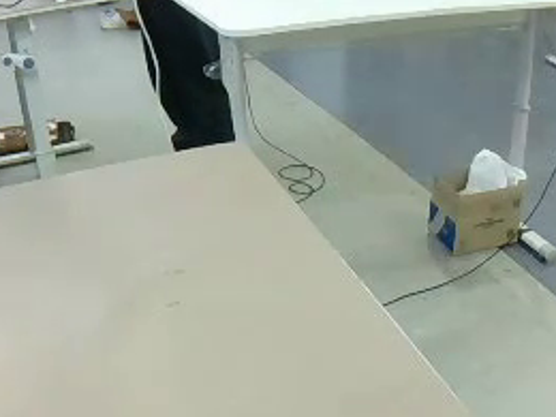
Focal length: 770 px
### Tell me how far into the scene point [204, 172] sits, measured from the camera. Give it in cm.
Depth: 104.7 centimeters.

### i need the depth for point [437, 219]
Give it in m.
2.740 meters or so.

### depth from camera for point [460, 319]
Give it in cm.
About 229.9 centimeters.

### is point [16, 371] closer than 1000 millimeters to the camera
yes

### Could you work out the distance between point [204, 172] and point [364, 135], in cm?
approx 258.1 centimeters

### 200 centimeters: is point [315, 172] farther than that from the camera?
yes

